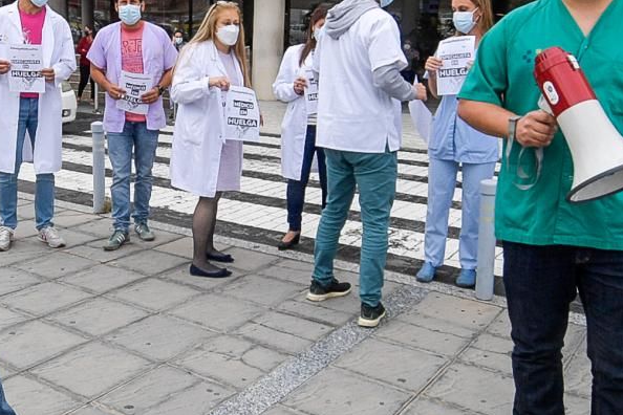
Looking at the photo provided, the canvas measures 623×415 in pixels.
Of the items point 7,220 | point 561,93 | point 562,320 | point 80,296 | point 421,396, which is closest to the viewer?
point 561,93

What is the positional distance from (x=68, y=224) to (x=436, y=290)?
3409mm

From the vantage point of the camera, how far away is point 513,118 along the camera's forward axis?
2.46 m

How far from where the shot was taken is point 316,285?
483cm

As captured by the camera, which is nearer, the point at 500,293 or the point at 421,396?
the point at 421,396

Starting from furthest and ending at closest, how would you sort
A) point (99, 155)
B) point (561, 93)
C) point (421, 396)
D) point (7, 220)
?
point (99, 155)
point (7, 220)
point (421, 396)
point (561, 93)

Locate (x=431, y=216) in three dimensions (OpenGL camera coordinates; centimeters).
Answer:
(87, -6, -529)

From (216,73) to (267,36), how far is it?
1262cm

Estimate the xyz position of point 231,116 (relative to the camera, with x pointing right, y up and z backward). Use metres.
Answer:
(-0.61, 0.68, -5.32)

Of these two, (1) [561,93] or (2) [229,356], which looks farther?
(2) [229,356]

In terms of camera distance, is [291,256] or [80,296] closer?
[80,296]

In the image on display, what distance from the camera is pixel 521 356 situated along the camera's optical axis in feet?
9.01

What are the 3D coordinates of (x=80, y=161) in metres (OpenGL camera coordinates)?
(-3.20, 0.63, -9.72)

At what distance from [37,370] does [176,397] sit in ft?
2.66

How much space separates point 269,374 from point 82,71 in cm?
1857

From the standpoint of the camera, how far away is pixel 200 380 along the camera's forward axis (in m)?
3.63

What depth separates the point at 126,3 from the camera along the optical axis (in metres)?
5.84

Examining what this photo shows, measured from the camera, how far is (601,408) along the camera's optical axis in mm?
2602

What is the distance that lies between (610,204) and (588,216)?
78 millimetres

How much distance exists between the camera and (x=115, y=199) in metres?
5.84

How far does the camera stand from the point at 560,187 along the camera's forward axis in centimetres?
250

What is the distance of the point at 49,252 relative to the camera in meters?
5.65

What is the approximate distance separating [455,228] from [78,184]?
4.32m
